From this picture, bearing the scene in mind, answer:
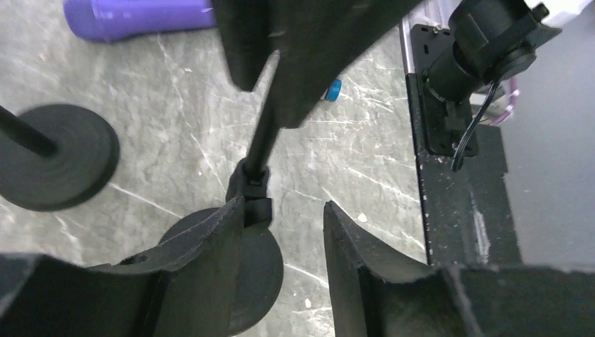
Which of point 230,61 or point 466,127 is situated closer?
point 230,61

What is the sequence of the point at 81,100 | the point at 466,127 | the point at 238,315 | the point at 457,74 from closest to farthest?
the point at 238,315 < the point at 81,100 < the point at 457,74 < the point at 466,127

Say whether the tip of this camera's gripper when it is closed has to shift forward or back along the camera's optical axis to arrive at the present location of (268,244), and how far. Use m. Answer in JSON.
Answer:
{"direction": "forward", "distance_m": 0.142}

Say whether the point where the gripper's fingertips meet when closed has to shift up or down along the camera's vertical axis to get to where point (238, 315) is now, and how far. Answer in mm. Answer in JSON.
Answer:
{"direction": "down", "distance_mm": 109}

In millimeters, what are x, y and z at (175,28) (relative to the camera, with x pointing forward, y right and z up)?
(360, -146, 170)

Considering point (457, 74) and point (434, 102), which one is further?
point (434, 102)

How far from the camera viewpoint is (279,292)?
29.6 cm

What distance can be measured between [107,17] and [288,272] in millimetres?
328

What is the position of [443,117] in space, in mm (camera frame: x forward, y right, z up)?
(386, 187, 67)

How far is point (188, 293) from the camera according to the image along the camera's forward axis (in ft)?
0.25

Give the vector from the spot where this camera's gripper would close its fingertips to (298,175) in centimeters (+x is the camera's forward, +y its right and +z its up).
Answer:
(18.9, 0.8, 1.2)

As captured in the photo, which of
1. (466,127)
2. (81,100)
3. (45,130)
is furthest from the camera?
(466,127)

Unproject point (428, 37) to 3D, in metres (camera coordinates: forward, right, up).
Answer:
(0.429, 0.188, 0.189)

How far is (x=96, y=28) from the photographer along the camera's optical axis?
0.32m

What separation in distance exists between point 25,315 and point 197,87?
0.35 metres

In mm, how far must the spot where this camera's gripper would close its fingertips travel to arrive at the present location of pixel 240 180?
30

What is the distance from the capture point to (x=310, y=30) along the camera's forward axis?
73mm

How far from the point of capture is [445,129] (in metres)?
0.38

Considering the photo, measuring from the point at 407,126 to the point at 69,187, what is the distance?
0.38m

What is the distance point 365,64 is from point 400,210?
0.20 m

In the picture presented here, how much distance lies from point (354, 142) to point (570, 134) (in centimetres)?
32.6

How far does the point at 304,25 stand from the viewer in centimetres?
7.2

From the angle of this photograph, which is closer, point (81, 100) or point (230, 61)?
point (230, 61)

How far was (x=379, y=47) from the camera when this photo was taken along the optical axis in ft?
1.38

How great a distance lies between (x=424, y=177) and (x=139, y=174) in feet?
1.05

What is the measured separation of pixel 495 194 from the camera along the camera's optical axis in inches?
14.59

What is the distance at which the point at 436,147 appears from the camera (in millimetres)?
371
